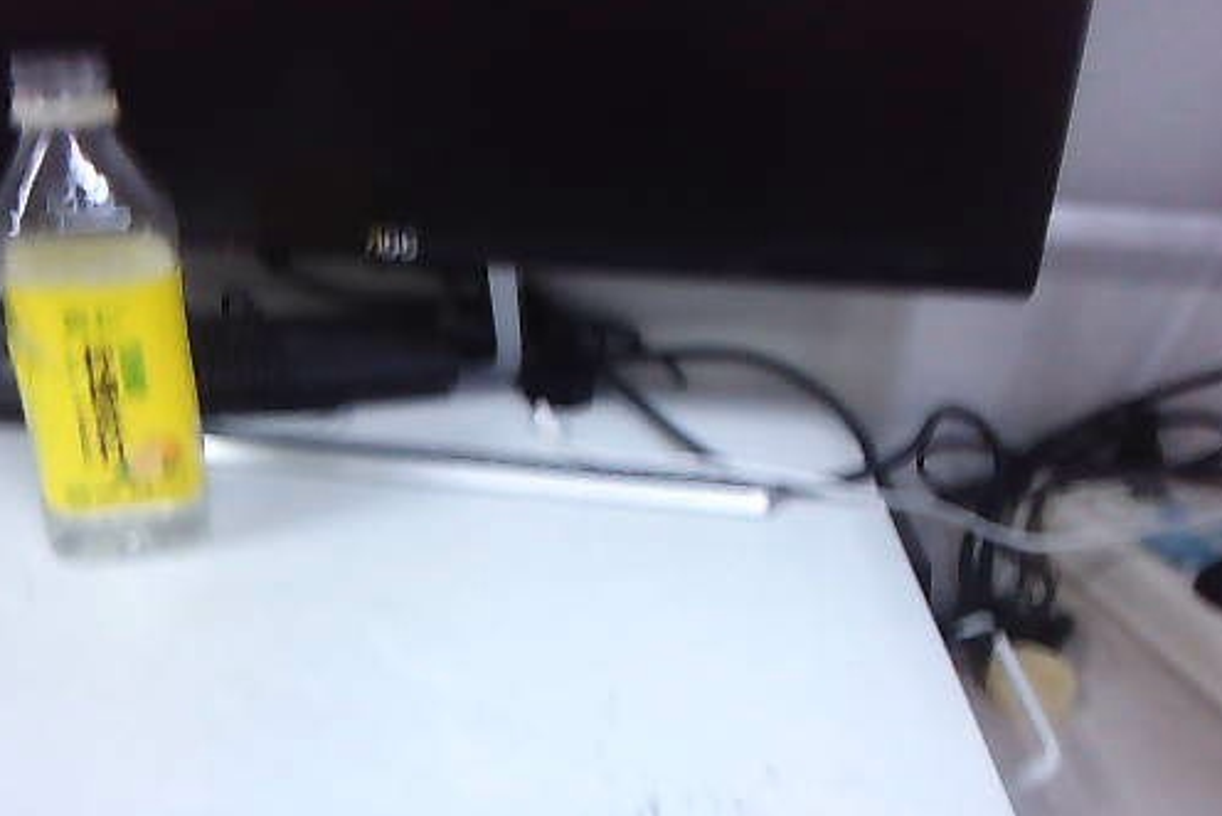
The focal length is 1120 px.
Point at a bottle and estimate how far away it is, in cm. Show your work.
Position in the image: (82, 225)
Endpoints: (52, 56), (139, 549)
Apparent span = sqrt((139 - 52)^2 + (549 - 56)^2) = 501 px
True span: about 16.6 cm
Depth = focal length * true span / apparent span = 1120 * 16.6 / 501 = 37.1 cm
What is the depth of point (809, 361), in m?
0.598
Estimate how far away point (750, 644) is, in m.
0.373
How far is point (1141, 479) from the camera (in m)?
0.543
